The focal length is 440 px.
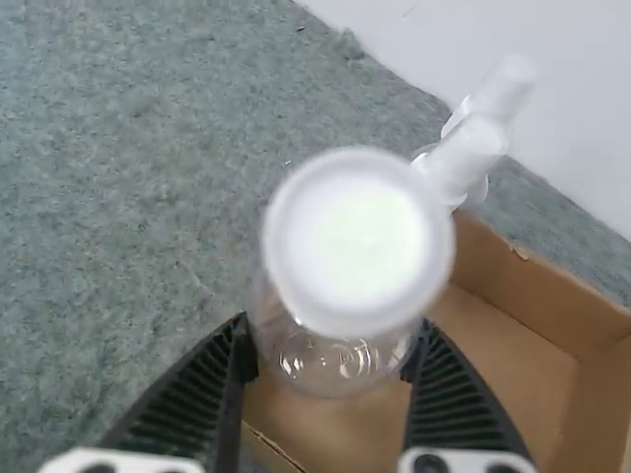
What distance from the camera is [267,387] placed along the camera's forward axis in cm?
21.9

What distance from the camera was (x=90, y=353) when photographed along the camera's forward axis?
214mm

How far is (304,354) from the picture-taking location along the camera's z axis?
0.401 feet

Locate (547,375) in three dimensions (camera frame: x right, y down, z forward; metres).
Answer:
(0.123, 0.077, 0.248)

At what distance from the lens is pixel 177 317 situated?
23.2 centimetres

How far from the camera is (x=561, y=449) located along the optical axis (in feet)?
0.714

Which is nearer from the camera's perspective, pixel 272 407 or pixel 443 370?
pixel 443 370

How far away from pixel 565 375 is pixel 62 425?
10.05 inches

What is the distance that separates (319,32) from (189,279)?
0.285 metres

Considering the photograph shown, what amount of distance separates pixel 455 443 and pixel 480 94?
5.03 inches

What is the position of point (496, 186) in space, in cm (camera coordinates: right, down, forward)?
(12.9, -3.8, 33.7)

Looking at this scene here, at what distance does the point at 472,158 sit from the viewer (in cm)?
13.4

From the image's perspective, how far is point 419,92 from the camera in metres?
0.388

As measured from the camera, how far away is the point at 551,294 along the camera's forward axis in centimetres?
23.8

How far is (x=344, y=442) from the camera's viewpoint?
21.1cm

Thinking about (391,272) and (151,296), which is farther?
(151,296)

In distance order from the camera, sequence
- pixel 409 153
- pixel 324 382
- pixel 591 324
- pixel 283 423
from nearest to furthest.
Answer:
pixel 324 382 < pixel 283 423 < pixel 591 324 < pixel 409 153

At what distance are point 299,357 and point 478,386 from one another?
0.160 feet

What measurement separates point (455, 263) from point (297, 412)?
12.4 cm

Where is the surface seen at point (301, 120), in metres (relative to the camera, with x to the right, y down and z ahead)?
(-0.019, -0.090, 0.341)

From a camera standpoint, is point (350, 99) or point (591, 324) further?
point (350, 99)

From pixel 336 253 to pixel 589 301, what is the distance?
19.0 cm

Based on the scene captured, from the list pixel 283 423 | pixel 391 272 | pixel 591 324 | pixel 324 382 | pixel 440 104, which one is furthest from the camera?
pixel 440 104
